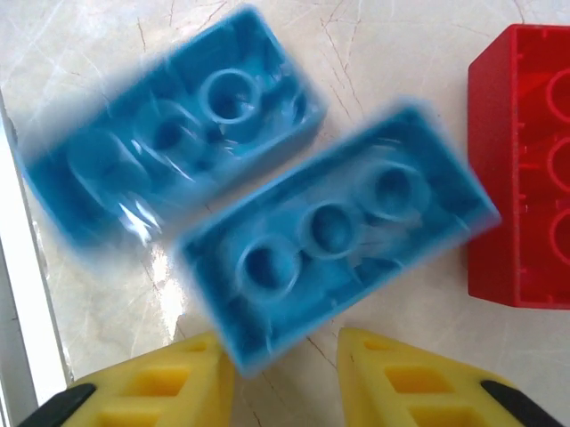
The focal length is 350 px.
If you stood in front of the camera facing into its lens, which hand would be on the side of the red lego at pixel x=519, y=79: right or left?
left
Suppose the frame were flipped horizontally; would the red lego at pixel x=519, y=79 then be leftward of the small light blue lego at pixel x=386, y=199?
yes
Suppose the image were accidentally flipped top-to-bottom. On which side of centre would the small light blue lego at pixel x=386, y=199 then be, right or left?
right
